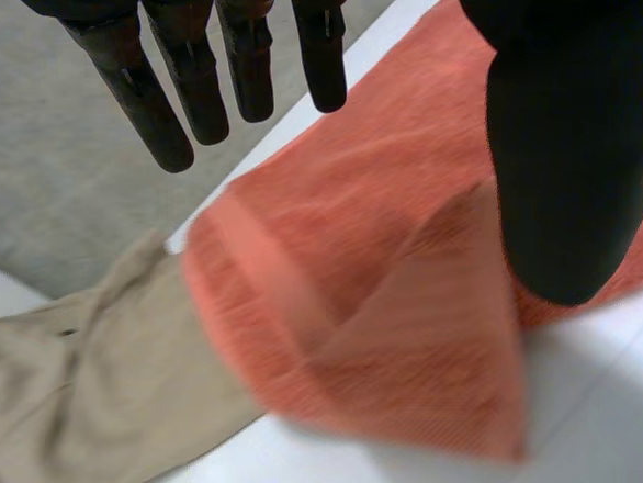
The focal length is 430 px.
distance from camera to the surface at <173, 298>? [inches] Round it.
Approximately 14 in
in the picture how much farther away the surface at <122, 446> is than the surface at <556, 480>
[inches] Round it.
Approximately 5 in
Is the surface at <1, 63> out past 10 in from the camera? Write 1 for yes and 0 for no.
1
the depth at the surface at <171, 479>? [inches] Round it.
Approximately 10 in
